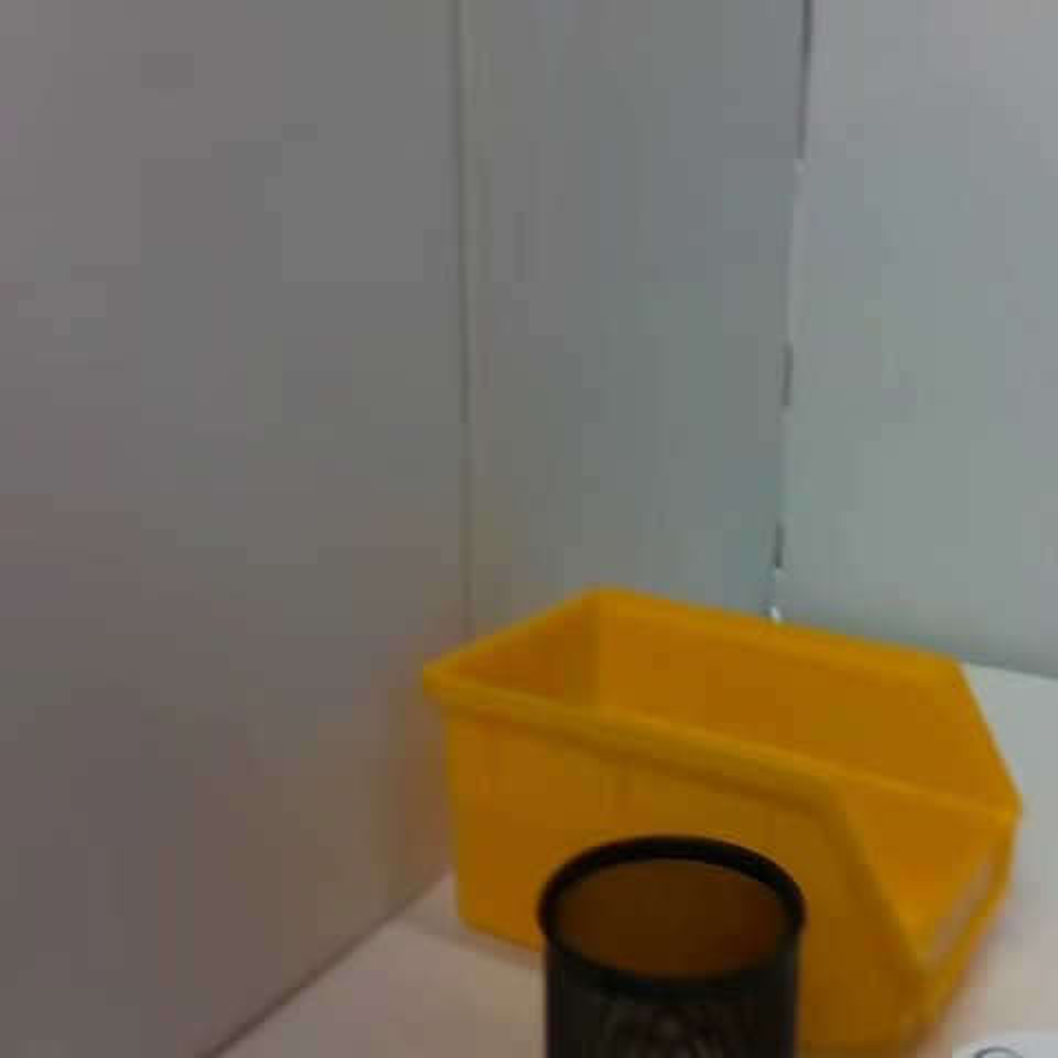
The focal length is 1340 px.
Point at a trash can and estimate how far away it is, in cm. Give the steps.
Location: (673, 1003)
Endpoints: (547, 947), (796, 947)
Size in the image = 796 - 547 = 249 px
Real size ≈ 7.2 cm
Distance from the camera = focal length · real size / size in the image = 1340 · 7.2 / 249 = 38.7 cm
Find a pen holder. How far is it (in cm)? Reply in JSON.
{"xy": [673, 948], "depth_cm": 45.9}
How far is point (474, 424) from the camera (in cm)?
59.9
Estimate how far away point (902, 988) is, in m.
0.476
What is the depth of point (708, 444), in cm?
84.3
